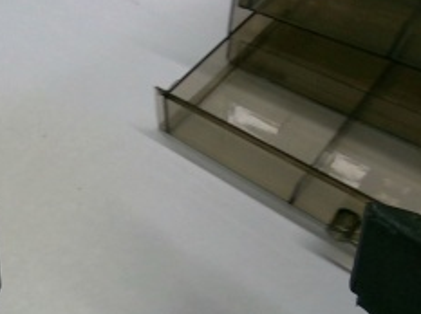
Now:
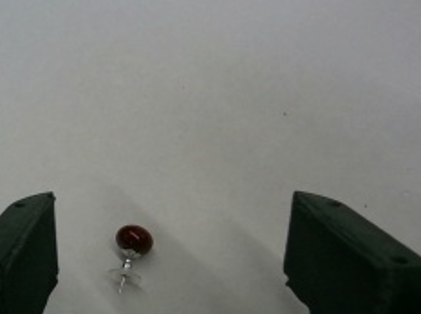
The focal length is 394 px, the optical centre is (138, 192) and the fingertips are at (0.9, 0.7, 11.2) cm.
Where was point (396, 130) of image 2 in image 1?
[109, 139]
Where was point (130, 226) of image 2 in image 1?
out of view
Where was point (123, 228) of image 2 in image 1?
out of view
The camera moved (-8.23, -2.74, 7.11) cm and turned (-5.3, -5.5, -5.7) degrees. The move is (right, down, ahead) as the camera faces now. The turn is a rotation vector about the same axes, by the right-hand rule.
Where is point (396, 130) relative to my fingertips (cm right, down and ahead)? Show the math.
Match in image 1: (109, 139)
Lens distortion: small
With the camera's turn undone = (109, 139) rotated by (5.3, 5.5, 5.7) degrees = (154, 101)
Parallax in x = 154 - 396 = -242 px
Pixels from centre = 154 - 138 = 16 px
Depth = (focal length * move right - pixels from centre * move ahead) / parallax = (394 * (-8.23) - 16 * 7.11) / (-242) = (-3242.62 - 113.76) / (-242) = -3356.38 / (-242) = 13.9 cm
Right of the camera = (x - centre x) * depth / focal length = (396 - 138) * 13.9 / 394 = 9.1 cm
Down from the camera = (y - centre y) * depth / focal length = (130 - 192) * 13.9 / 394 = -2.2 cm
From the fingertips = (right, down, depth) - fingertips = (9.1, -2.2, 13.9) - (0.9, 0.7, 11.2) = (8.2, -2.9, 2.7) cm
Between the fingers? no
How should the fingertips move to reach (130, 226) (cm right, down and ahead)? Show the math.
Match in image 1: out of view, so can't triangulate
Estimated depth ~ 12.0 cm
Right of the camera = (x - centre x) * depth / focal length = (130 - 138) * 12.0 / 394 = -0.2 cm
Down from the camera = (y - centre y) * depth / focal length = (226 - 192) * 12.0 / 394 = 1.0 cm
From the fingertips = (right, down, depth) - fingertips = (-0.2, 1.0, 12.0) - (0.9, 0.7, 11.2) = (-1.1, 0.3, 0.8) cm
Between the fingers? maybe
